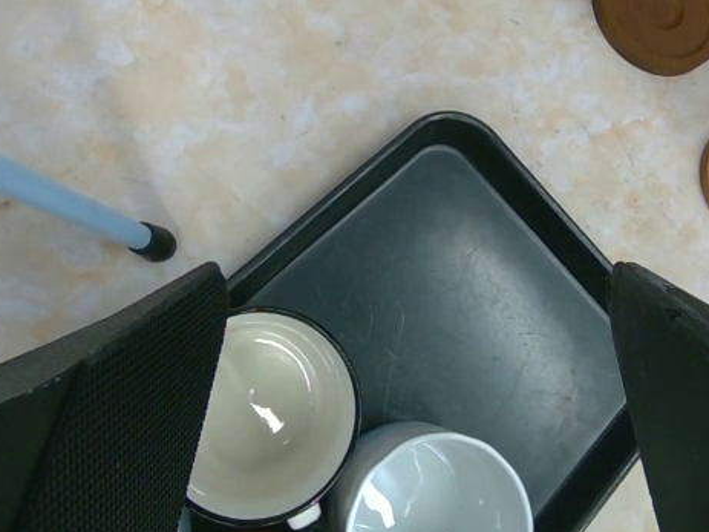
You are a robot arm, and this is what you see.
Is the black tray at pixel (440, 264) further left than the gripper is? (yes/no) no
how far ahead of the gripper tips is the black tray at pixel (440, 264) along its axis The black tray at pixel (440, 264): 6.0 inches.
